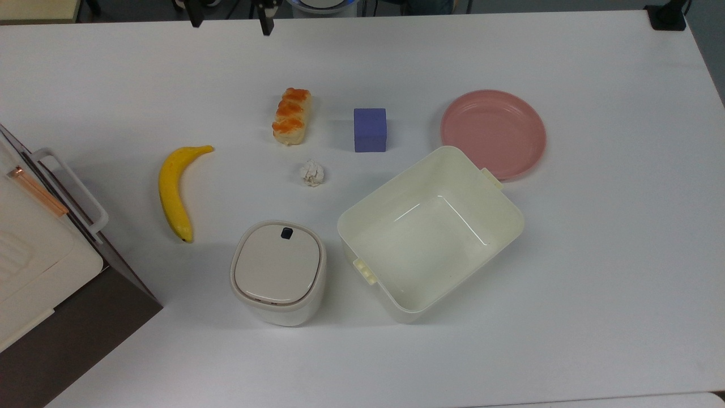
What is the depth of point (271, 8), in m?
0.59
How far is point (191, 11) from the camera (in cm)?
60.5
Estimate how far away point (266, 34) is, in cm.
60.5
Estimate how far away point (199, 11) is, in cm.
62.2
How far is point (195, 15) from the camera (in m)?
0.61
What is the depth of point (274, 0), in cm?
56.1
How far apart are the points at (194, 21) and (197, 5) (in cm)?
2.0
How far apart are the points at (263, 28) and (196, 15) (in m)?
0.09
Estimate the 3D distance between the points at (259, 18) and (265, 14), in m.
0.008
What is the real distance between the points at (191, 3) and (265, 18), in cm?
9.3
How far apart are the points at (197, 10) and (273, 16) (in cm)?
9.9
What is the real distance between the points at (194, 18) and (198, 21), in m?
0.01
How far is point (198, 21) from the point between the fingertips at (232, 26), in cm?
4.3
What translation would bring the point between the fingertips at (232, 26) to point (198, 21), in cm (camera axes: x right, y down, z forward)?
-4.3, -0.7, 0.3
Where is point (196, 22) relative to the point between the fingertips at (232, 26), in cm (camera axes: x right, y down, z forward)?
-4.4, -0.4, -0.3
